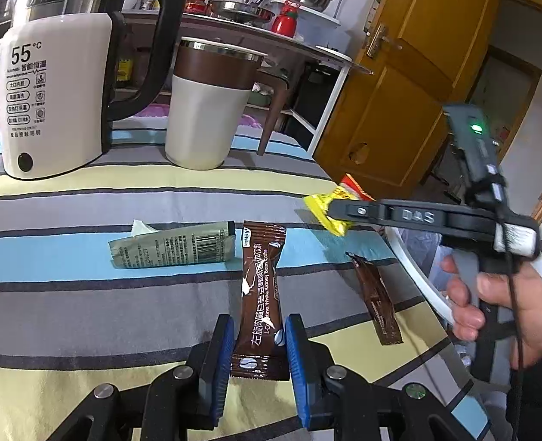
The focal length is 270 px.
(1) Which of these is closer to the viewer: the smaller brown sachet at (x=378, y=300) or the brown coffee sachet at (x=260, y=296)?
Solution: The brown coffee sachet.
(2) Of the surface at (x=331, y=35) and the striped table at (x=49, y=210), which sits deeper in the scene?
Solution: The surface at (x=331, y=35).
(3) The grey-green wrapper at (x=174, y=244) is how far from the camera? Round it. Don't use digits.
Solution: Sixteen centimetres.
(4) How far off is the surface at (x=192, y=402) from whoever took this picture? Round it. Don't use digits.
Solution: Six centimetres.
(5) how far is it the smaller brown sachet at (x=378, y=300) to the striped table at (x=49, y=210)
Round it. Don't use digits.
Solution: Twenty-nine centimetres.
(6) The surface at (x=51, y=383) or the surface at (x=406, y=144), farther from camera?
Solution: The surface at (x=406, y=144).
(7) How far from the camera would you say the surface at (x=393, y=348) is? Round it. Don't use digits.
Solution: Seventeen centimetres.
